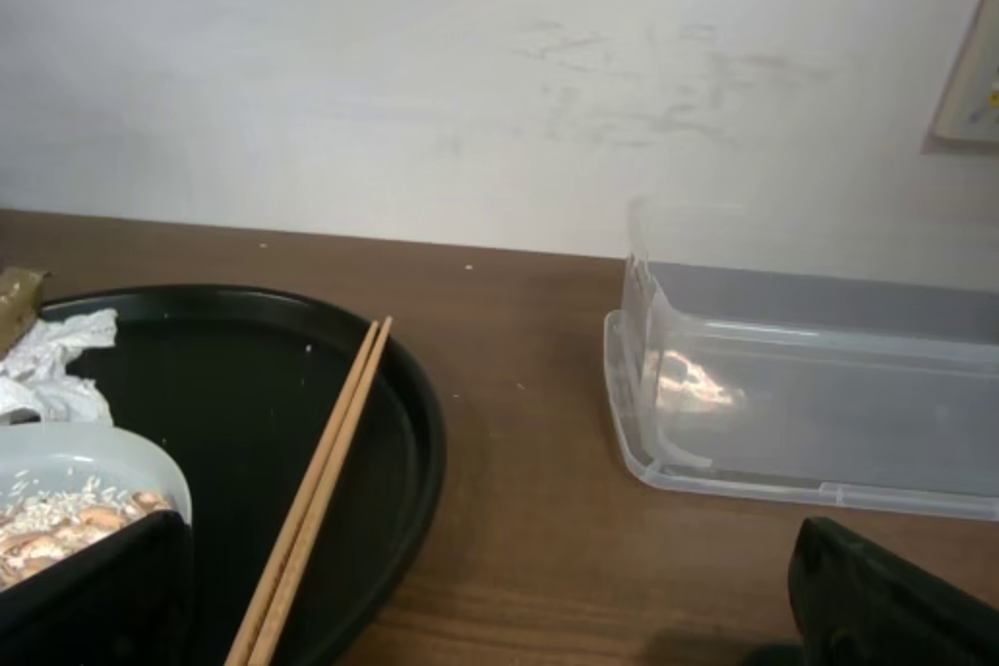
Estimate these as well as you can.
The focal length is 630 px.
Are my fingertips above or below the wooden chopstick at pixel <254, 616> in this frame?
above

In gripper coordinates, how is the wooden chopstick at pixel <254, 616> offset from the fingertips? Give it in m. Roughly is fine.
0.10 to the left, 0.15 down, 0.11 forward

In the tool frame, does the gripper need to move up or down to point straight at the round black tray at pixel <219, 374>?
down

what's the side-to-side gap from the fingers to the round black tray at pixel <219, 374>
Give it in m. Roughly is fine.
0.18 to the left

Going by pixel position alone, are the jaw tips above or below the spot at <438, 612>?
above

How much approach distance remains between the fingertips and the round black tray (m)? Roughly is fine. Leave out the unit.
0.29

